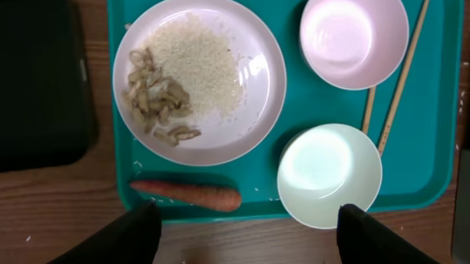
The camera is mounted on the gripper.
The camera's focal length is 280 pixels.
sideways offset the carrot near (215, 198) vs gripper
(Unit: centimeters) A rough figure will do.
left 4 centimeters
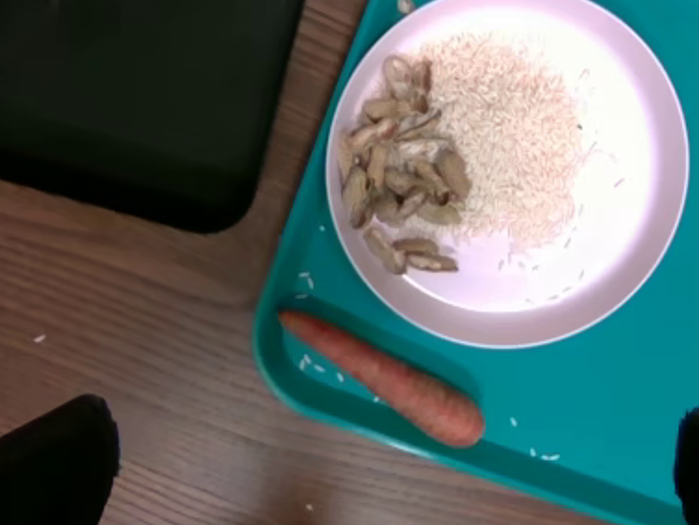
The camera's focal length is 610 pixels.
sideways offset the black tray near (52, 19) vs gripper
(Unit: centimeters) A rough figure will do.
left 18 centimeters
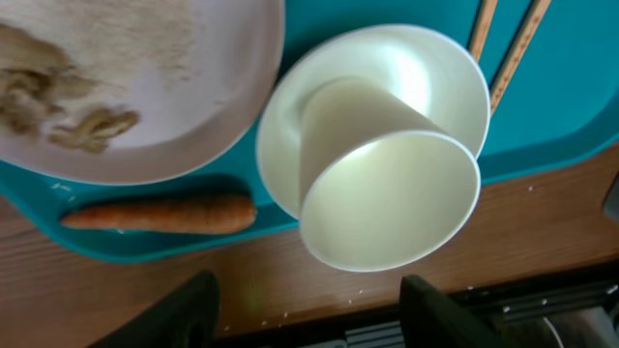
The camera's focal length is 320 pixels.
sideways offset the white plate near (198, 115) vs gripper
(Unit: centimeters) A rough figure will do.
left 7 centimeters
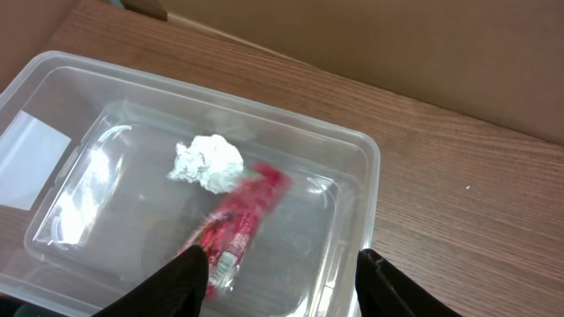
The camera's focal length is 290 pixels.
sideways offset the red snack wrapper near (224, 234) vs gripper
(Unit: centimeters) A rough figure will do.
left 6 centimeters
